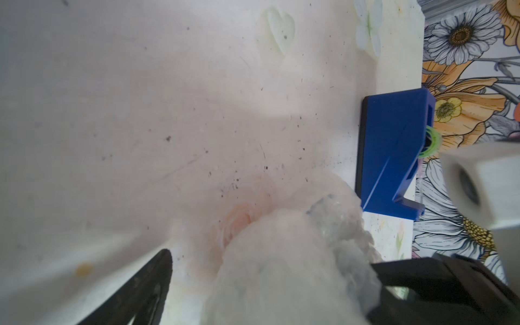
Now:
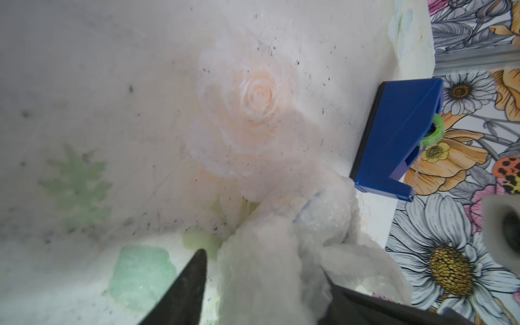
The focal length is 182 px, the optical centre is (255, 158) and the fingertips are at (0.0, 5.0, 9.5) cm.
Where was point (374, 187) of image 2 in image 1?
[380, 213]
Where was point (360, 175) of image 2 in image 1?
[365, 201]
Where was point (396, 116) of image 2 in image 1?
[387, 136]
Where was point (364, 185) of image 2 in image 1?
[370, 211]
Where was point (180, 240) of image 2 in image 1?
out of view
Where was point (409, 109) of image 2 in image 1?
[398, 127]
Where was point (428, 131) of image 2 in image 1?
[424, 146]
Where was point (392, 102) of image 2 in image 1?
[379, 121]
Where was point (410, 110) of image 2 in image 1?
[399, 128]
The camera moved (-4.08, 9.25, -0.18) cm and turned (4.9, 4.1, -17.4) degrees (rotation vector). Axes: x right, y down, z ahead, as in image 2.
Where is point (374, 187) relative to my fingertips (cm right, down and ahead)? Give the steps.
Same point in image 1: (380, 213)
Lens distortion: small
Without the rotation = (380, 213) rotated by (-4.9, -4.1, 17.4) degrees = (342, 261)
Parallax in y = 261 - 187 = 74 px
Pixels from centre = 261 - 158 = 103 px
Depth = (focal length × move down - pixels from centre × move ahead) / parallax = (182 × 9.25 - 103 × (-0.18)) / 74 = (1683.5 - (-18.54)) / 74 = 1702.04 / 74 = 23.0 cm
Right of the camera ≈ 15.1 cm
Down from the camera ≈ 3.4 cm
Offset = (right, down, depth) - fingertips = (15.1, 3.4, 23.0) - (0.0, 5.0, 9.5) = (15.1, -1.6, 13.5) cm
If I closed now, would that point be between the fingertips? no
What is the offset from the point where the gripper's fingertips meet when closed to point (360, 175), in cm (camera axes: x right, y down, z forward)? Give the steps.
Same point in image 1: (365, 201)
Lens distortion: small
Without the rotation = (365, 201) rotated by (-4.9, -4.1, 17.4) degrees = (331, 245)
Parallax in y = 245 - 175 = 70 px
Pixels from centre = 245 - 158 = 87 px
Depth = (focal length × move down - pixels from centre × move ahead) / parallax = (182 × 9.25 - 87 × (-0.18)) / 70 = (1683.5 - (-15.66)) / 70 = 1699.16 / 70 = 24.3 cm
Right of the camera = (x - centre x) × depth / focal length = (360 - 255) × 24.3 / 182 = 14.0 cm
Down from the camera = (y - centre y) × depth / focal length = (175 - 158) × 24.3 / 182 = 2.3 cm
Offset = (right, down, depth) - fingertips = (14.0, 2.3, 24.3) - (0.0, 5.0, 9.5) = (14.0, -2.7, 14.8) cm
If I closed now, would that point be between the fingertips? no
